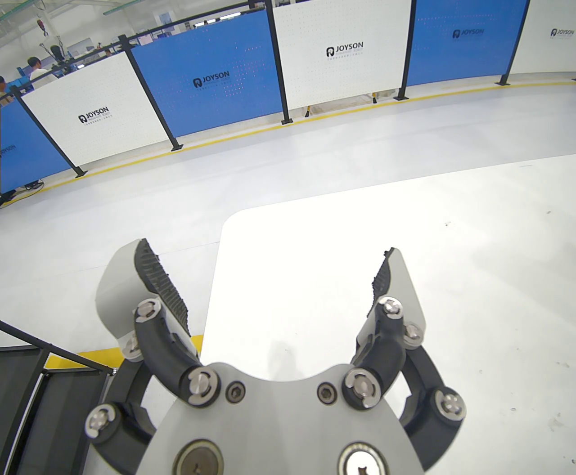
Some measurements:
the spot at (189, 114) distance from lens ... 244 centimetres
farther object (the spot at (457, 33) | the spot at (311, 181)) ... the spot at (457, 33)
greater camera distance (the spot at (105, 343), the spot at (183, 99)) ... the spot at (183, 99)
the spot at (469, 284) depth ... 27 centimetres
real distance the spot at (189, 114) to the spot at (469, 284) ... 296 centimetres
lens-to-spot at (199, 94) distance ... 231 centimetres
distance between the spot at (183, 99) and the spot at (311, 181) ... 183 centimetres
